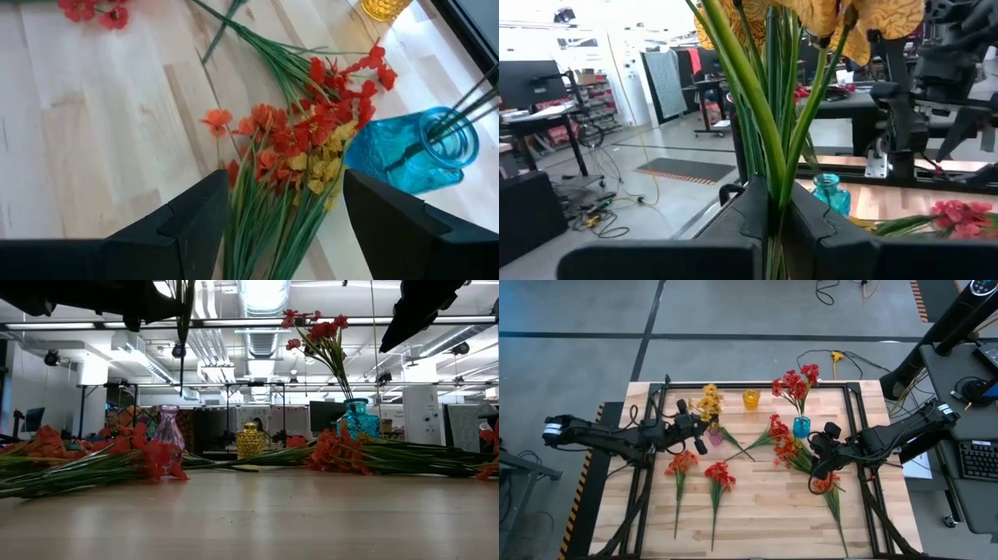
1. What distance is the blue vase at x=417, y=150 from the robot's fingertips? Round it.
6 in.
